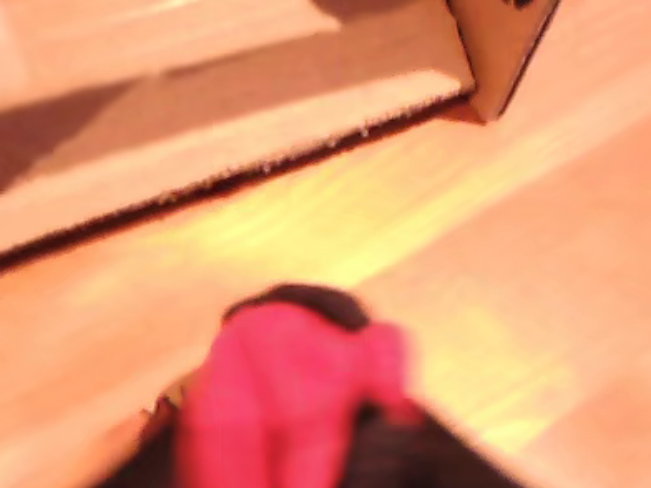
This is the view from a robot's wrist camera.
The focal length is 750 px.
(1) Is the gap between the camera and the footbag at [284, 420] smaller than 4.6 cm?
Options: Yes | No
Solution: No
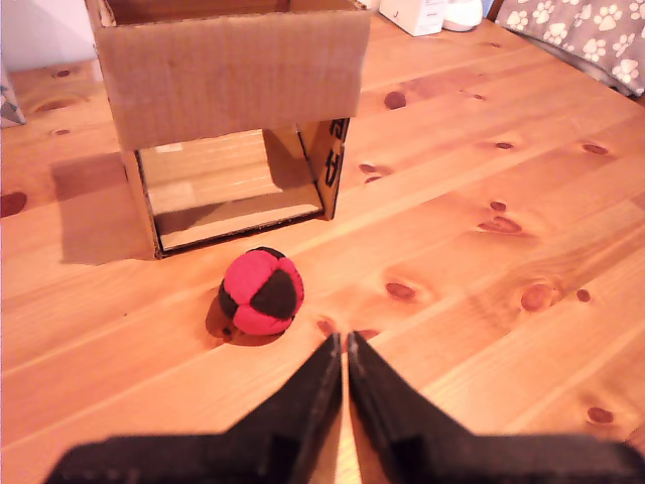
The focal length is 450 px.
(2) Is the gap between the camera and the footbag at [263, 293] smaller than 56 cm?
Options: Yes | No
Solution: Yes
